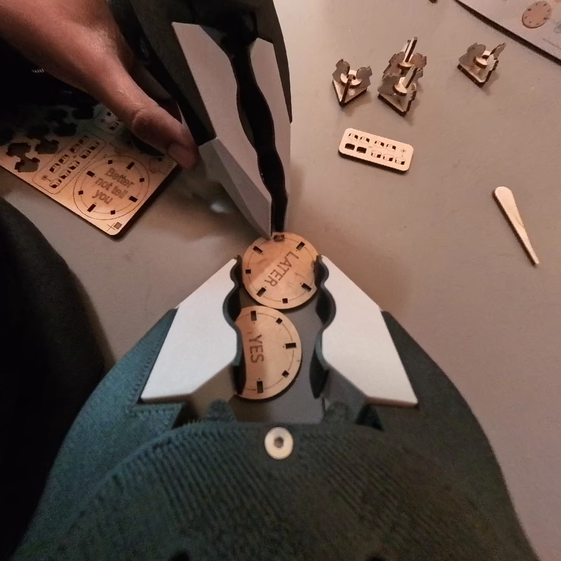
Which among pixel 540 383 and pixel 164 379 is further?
pixel 540 383

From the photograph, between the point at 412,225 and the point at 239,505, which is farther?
the point at 412,225

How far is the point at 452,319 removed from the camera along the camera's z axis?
14.7 centimetres

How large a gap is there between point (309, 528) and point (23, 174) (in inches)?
10.18

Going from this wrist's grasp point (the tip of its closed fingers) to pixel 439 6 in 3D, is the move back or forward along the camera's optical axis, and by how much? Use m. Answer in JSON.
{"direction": "forward", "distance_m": 0.076}

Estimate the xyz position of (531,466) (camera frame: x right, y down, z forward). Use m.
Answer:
(0.133, 0.099, 0.125)

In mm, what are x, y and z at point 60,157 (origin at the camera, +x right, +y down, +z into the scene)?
(-163, -91, 174)

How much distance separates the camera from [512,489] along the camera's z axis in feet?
0.40

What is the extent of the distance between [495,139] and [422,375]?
222 mm

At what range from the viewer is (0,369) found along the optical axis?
3.83 inches

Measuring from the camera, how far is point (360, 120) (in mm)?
190

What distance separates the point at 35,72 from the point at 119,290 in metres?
0.18

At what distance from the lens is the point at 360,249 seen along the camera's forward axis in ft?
0.52

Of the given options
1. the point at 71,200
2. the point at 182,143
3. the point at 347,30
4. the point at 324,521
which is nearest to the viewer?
the point at 324,521

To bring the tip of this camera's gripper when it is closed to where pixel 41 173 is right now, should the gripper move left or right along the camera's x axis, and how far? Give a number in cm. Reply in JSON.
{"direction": "left", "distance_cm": 17.3}

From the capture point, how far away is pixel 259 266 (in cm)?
15.4

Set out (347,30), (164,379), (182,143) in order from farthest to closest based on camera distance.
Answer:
(347,30)
(182,143)
(164,379)

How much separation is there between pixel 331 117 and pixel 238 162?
120mm

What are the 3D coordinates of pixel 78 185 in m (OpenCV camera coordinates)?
(-0.144, -0.068, 0.168)

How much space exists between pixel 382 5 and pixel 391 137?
0.16m

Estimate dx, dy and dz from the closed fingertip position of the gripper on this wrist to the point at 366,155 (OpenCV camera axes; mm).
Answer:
(65, -80, 25)

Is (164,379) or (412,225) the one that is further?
(412,225)

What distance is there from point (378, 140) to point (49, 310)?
243 millimetres

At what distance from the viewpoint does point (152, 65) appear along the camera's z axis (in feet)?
0.30

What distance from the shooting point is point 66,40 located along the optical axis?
11.1 cm

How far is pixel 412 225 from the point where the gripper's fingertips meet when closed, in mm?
97

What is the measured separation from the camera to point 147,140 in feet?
0.43
